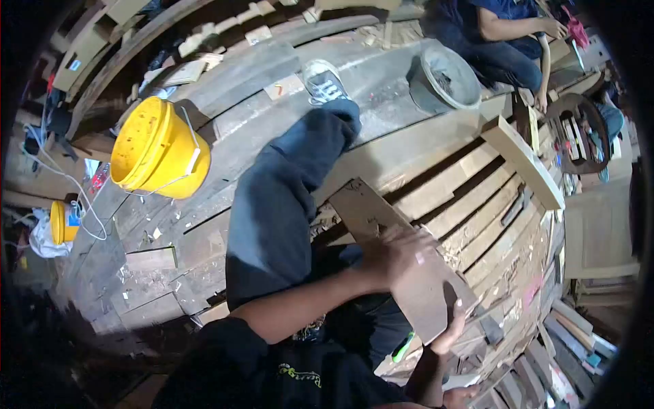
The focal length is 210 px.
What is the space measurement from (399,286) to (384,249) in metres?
0.074

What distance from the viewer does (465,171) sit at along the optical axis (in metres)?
0.628

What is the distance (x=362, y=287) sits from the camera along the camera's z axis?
0.329 metres

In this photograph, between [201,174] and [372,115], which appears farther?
[372,115]

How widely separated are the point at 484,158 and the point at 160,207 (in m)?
1.322

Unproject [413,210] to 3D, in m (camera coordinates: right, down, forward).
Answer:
(0.276, 0.004, 0.613)

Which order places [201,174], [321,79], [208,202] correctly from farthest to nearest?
[208,202] → [201,174] → [321,79]

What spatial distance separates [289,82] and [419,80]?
48.9cm

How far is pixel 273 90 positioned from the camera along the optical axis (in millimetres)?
659

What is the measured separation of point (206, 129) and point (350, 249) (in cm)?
69.1

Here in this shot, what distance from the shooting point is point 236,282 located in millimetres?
349

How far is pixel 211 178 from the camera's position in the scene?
0.632m

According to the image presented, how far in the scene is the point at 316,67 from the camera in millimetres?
457

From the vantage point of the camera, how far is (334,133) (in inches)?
19.19

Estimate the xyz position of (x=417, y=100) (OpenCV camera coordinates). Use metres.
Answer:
(0.374, -0.436, 0.704)

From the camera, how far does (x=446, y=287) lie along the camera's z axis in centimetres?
29.7

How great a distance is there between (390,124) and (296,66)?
0.416 m

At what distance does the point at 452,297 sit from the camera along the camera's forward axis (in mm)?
281

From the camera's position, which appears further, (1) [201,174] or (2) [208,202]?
(2) [208,202]

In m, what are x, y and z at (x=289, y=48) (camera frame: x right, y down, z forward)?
(-0.123, -0.562, 0.570)

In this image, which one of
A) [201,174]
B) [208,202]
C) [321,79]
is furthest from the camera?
[208,202]

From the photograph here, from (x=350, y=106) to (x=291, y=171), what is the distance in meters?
0.323
